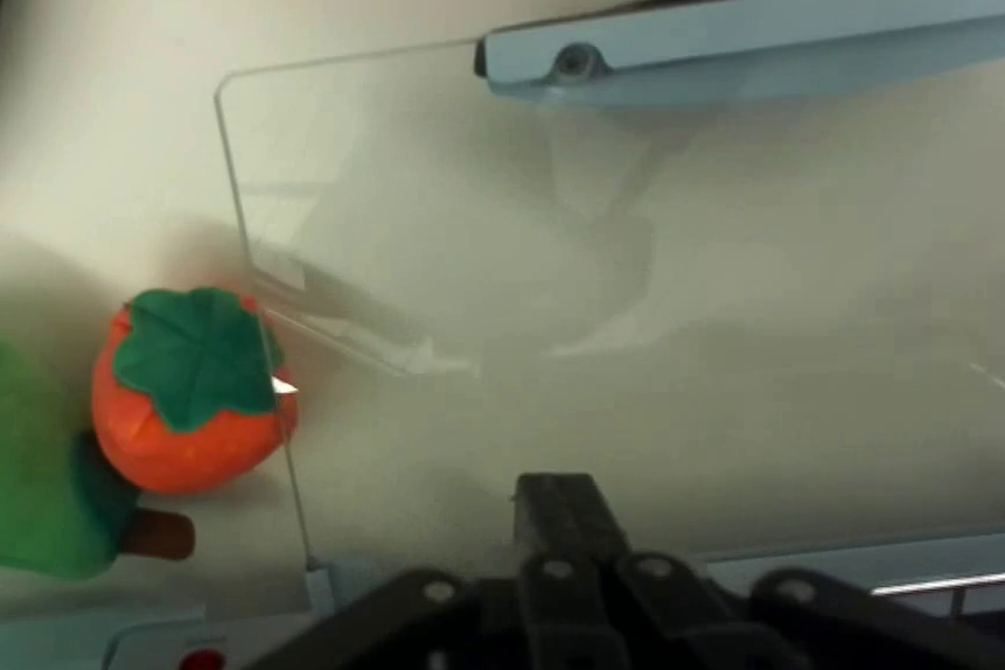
width (the plush strawberry): 4.7 cm.
